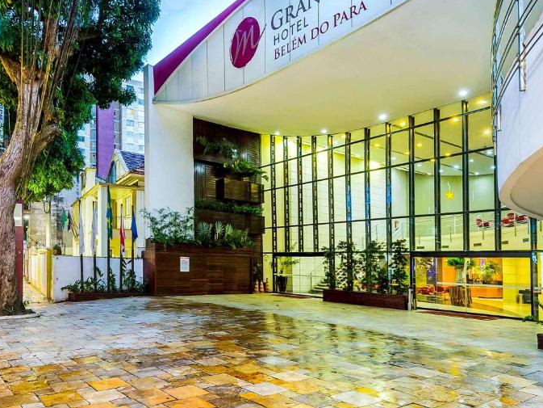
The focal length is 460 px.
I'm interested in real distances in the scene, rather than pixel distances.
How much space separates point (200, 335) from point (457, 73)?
32.2ft

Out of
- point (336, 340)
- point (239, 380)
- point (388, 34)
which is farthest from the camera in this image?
point (388, 34)

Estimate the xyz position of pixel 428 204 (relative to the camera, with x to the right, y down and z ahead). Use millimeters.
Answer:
(5272, -8, 16213)

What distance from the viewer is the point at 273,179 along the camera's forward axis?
2164cm

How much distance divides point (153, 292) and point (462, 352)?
11475 mm

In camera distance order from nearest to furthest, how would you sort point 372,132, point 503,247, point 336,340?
point 336,340 → point 503,247 → point 372,132

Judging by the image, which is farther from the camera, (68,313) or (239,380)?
(68,313)

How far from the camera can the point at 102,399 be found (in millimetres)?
4913

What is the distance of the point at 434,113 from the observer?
53.2 feet

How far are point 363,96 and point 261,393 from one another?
456 inches

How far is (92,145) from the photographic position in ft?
150

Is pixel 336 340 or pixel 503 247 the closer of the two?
pixel 336 340

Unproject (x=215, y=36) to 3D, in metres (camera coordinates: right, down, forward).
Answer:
(-2.03, -6.06, 16.38)

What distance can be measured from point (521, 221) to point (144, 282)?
12.6 meters

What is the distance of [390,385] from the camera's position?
573 centimetres

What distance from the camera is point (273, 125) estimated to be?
19210mm

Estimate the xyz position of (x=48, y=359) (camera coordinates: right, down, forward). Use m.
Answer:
(-3.29, 2.28, 6.73)

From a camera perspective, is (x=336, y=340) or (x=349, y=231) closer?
(x=336, y=340)

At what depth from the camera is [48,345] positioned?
782 centimetres

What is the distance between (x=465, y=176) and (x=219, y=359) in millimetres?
11274

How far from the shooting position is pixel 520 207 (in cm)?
748

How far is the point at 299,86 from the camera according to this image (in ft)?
47.1

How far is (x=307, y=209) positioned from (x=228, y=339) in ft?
40.6
